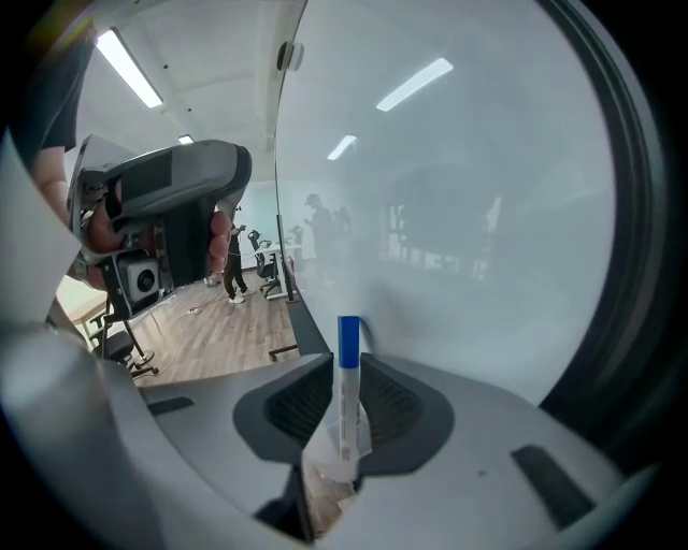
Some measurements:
1. Where along the depth axis is the blue cap @ (x=349, y=338), counting from the camera in centimetres? Just the number.
10.7
2. Depth reading at point (x=355, y=395) in centimetres? Just the number.
10.3
3. Which is nearer to us in this shot, the whiteboard marker @ (x=344, y=403) or point (x=234, y=274)?
whiteboard marker @ (x=344, y=403)
